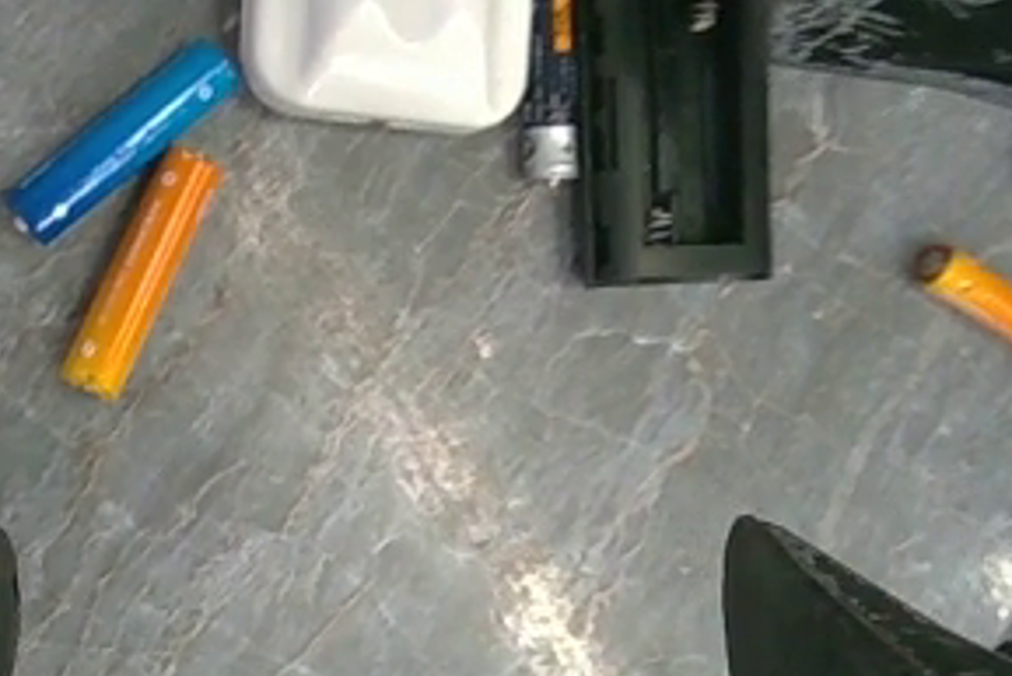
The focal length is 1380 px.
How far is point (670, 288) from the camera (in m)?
0.266
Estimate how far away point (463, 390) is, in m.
0.253
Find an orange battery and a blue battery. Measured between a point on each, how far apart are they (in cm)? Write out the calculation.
Orange battery: pixel (180, 183), depth ≈ 22.4 cm
Blue battery: pixel (134, 131), depth ≈ 22.1 cm
Offset in the image plane ≈ 1.1 cm
Depth offset = 22.4 - 22.1 = 0.3 cm
Total distance = sqrt(offset in the image plane^2 + depth offset^2) = sqrt(1.1^2 + 0.3^2) = 1.1 cm
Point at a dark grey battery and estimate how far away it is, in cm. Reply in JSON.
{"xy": [555, 61], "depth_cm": 24.5}
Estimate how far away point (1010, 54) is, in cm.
20.1
